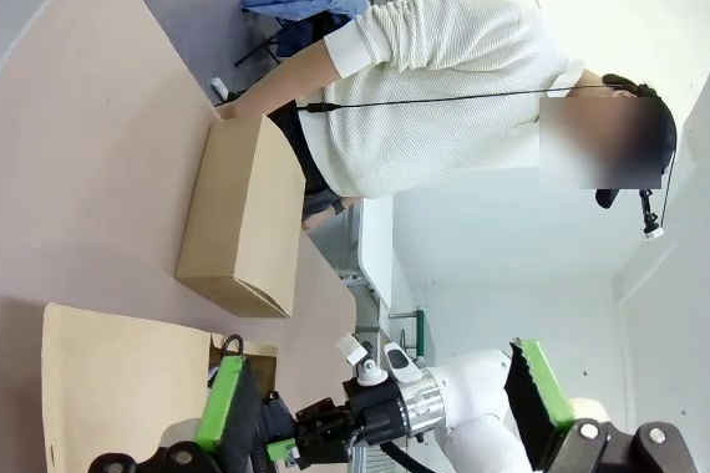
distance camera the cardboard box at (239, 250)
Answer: 52.3 centimeters
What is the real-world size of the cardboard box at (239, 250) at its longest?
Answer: 27.7 centimeters
